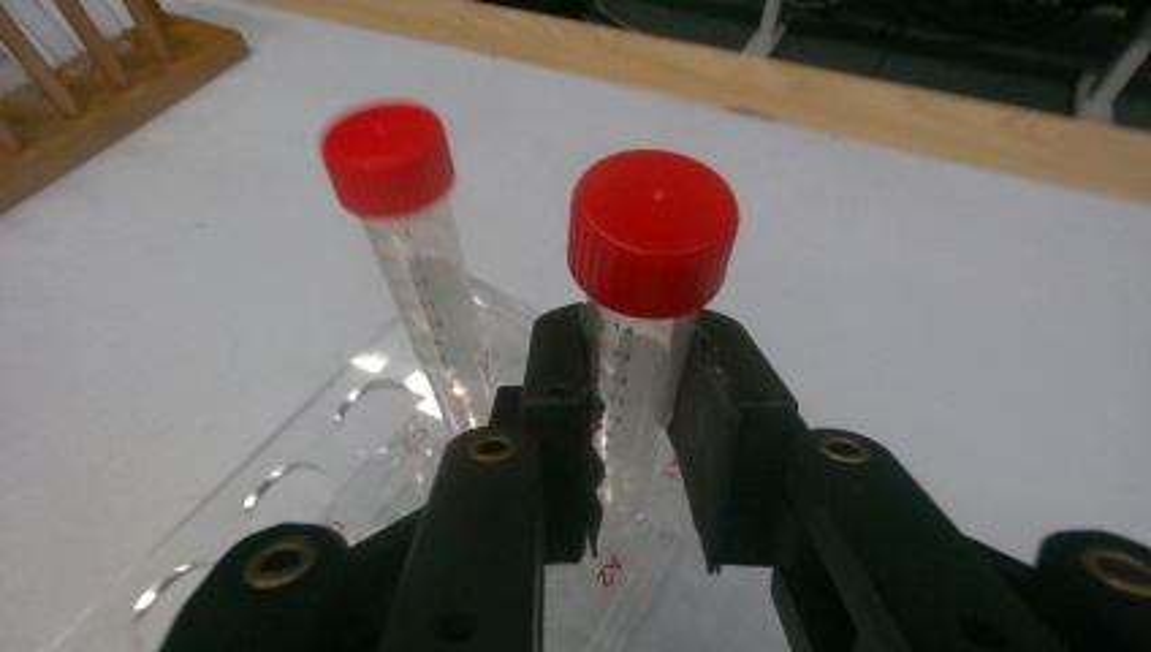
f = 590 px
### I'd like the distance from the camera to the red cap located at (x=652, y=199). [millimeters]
59 millimeters

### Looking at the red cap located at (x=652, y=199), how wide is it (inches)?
0.6 inches

